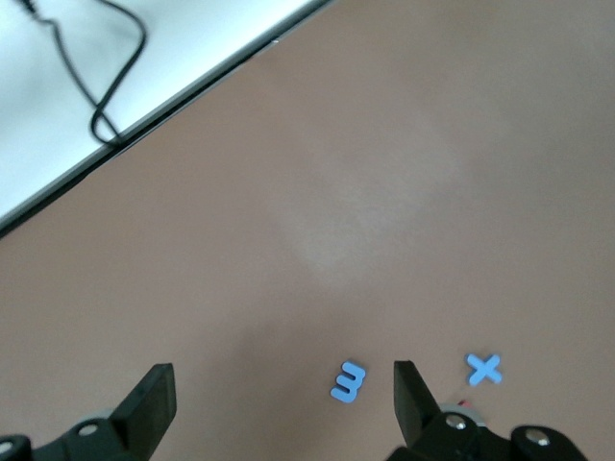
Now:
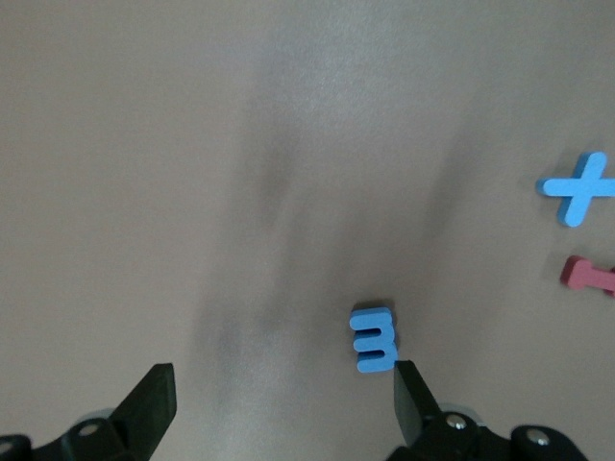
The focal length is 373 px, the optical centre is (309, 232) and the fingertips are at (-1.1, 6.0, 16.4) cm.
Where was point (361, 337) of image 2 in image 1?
[343, 376]
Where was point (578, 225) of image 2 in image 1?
[474, 386]
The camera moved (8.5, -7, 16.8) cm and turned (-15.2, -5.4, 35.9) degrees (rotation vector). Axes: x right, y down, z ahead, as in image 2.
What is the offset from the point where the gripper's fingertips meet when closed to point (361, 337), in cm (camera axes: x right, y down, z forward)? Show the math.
In image 1: (343, 376)
Lens distortion: small
Corrected for the turn = (343, 376) rotated by (15.2, 5.4, -35.9) degrees = (421, 223)
Disparity in y = 223 - 337 = -114 px
Pixels from centre = 223 - 232 = -9 px
Depth = (focal length * move down - pixels from centre * move ahead) / disparity = (373 * (-7) - (-9) * 16.8) / (-114) = (-2611 - (-151.2)) / (-114) = -2459.8 / (-114) = 21.6 cm
Right of the camera = (x - centre x) * depth / focal length = (361 - 309) * 21.6 / 373 = 3.0 cm
Down from the camera = (y - centre y) * depth / focal length = (337 - 232) * 21.6 / 373 = 6.1 cm
Offset = (right, down, depth) - fingertips = (3.0, 6.1, 21.6) - (-1.1, 6.0, 16.4) = (4.1, 0.1, 5.2) cm
Would closing now pinch that exact spot? no
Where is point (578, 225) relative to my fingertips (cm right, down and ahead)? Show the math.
In image 1: (474, 386)
Lens distortion: small
Corrected for the turn = (474, 386) rotated by (15.2, 5.4, -35.9) degrees = (541, 155)
Disparity in y = 155 - 225 = -70 px
Pixels from centre = 155 - 232 = -77 px
Depth = (focal length * move down - pixels from centre * move ahead) / disparity = (373 * (-7) - (-77) * 16.8) / (-70) = (-2611 - (-1293.6)) / (-70) = -1317.4 / (-70) = 18.8 cm
Right of the camera: about 13.7 cm
Down from the camera: about -0.4 cm
Offset = (right, down, depth) - fingertips = (13.7, -0.4, 18.8) - (-1.1, 6.0, 16.4) = (14.8, -6.4, 2.4) cm
Would closing now pinch that exact spot? no
